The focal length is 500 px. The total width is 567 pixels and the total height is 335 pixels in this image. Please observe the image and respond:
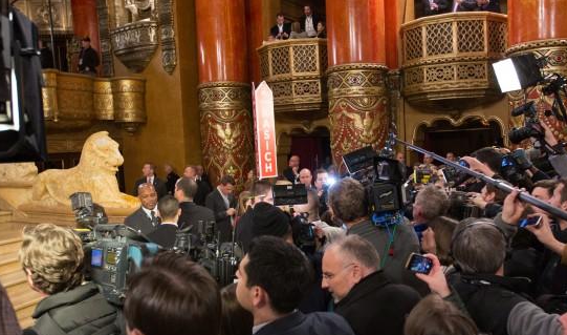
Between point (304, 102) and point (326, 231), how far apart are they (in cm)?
708

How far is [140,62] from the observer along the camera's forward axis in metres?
12.0

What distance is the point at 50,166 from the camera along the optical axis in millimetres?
13035

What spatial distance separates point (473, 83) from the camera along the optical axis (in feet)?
28.2

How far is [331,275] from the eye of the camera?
1.99 meters

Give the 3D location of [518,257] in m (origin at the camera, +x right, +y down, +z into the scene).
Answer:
(1.33, 0.51, 2.73)

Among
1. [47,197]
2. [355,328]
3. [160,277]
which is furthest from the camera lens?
[47,197]

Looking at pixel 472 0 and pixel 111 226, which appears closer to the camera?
pixel 111 226

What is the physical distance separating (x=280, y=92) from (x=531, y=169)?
7336 millimetres

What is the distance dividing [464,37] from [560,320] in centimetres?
805

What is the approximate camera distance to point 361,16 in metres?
9.03

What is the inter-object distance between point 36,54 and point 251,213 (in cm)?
193

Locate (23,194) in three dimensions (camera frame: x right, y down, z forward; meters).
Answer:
(-4.18, 0.46, 8.36)

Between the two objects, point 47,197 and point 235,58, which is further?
point 235,58

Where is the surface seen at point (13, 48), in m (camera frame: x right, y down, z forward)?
(-0.54, -0.24, 1.05)

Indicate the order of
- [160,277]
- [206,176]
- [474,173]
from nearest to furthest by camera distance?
[160,277], [474,173], [206,176]

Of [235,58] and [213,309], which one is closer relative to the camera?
[213,309]

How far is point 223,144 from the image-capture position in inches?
421

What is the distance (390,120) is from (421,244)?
685 cm

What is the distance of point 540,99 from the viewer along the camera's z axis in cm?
701

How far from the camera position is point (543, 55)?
7228mm

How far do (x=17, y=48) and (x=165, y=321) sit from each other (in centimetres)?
64

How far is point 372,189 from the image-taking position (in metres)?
2.67
